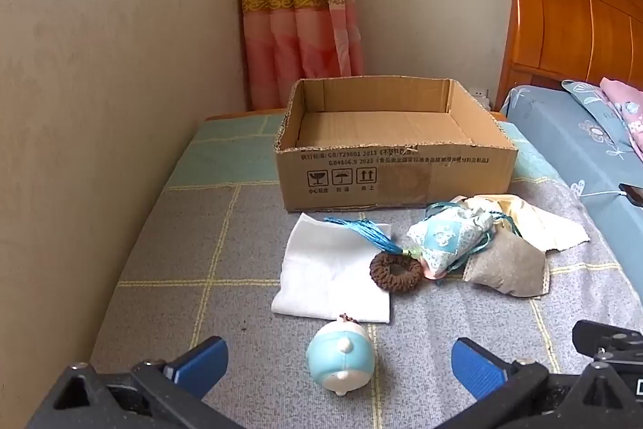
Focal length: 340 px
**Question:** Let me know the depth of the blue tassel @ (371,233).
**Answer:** 29.7 cm

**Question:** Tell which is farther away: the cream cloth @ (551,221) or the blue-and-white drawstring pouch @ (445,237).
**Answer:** the cream cloth

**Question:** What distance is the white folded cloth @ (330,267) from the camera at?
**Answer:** 30.9 cm

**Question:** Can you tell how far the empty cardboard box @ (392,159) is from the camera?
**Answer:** 32.5 cm

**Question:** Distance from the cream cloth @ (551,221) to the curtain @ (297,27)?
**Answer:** 79.5 cm

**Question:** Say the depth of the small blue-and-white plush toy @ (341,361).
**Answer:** 20.9 cm

